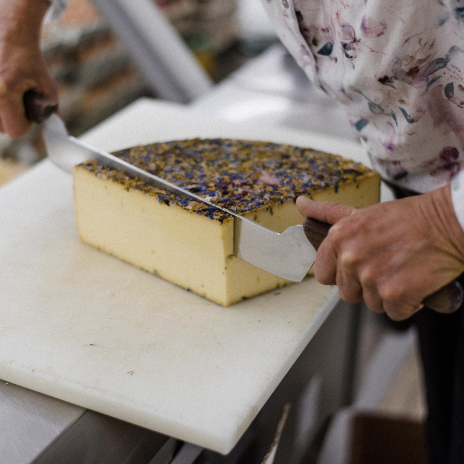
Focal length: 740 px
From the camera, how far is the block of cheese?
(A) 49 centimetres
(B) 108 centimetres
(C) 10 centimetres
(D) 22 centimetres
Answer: (A)
